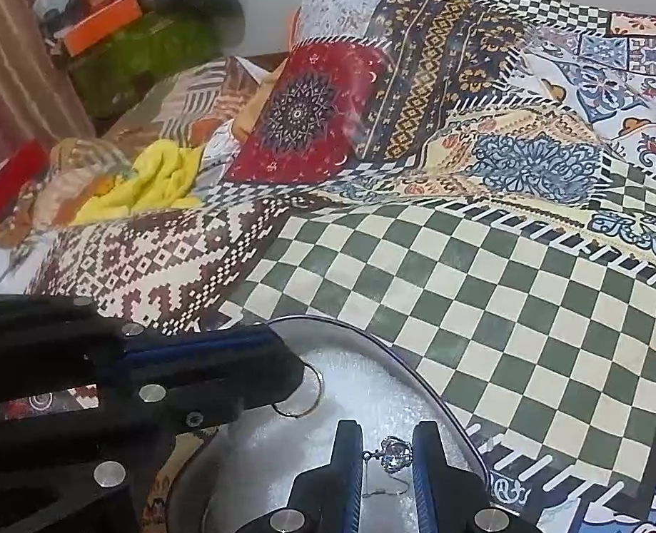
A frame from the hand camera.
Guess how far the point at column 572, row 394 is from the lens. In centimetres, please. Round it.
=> roughly 15 centimetres
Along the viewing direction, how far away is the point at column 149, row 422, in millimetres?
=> roughly 91 millimetres
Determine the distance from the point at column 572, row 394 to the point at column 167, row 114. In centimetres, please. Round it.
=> roughly 104 centimetres
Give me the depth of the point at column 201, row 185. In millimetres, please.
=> roughly 568 millimetres
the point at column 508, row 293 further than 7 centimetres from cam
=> yes
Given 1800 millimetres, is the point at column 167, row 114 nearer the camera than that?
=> yes
